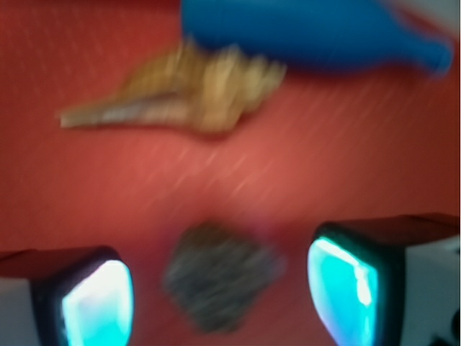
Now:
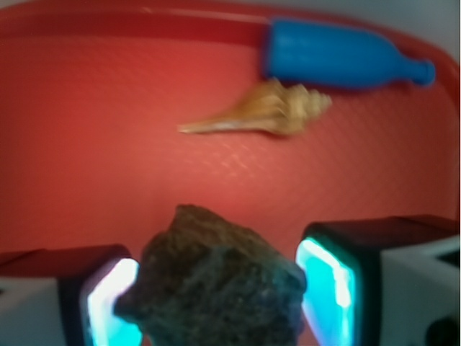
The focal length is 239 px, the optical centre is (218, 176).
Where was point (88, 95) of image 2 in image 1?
out of view
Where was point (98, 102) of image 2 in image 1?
out of view
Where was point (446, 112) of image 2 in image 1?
out of view
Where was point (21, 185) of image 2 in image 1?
out of view
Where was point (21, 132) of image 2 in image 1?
out of view
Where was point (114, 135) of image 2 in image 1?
out of view
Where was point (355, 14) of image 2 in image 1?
out of view
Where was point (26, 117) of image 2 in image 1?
out of view
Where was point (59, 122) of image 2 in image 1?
out of view
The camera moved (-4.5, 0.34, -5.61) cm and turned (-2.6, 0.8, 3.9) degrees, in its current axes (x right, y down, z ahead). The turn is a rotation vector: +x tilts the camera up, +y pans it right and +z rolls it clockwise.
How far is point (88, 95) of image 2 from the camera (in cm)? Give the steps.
Match in image 1: out of view, so can't triangulate
Depth by eye ≈ 14.5 cm
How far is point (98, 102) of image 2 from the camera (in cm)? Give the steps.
Match in image 1: out of view, so can't triangulate
Depth by eye ≈ 14.6 cm
